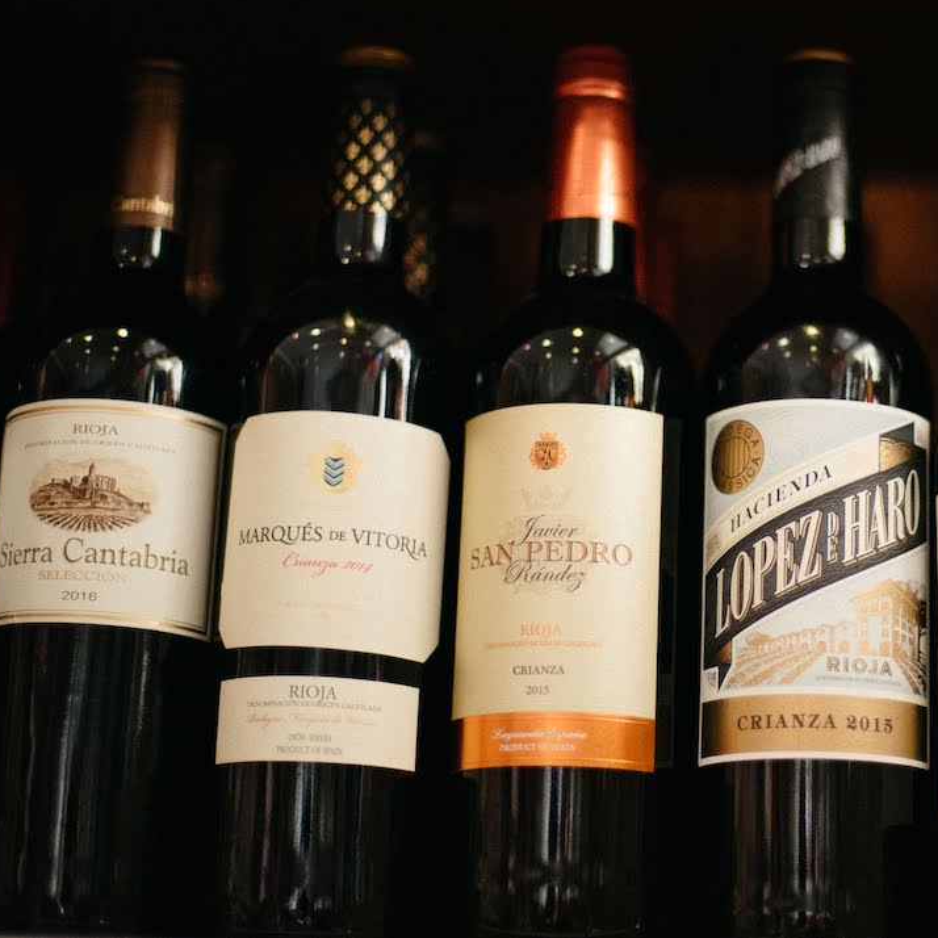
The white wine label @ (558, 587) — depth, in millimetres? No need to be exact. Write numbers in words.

eight hundred fifty-four millimetres

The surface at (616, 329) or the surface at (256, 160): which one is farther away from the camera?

the surface at (256, 160)

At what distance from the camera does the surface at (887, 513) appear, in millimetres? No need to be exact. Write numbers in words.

eight hundred seventy millimetres

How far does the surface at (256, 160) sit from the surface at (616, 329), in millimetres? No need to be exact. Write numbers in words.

two hundred nineteen millimetres

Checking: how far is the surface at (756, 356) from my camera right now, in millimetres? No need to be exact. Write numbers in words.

eight hundred eighty-six millimetres

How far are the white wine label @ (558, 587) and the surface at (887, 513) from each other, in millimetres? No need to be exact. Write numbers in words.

one hundred four millimetres

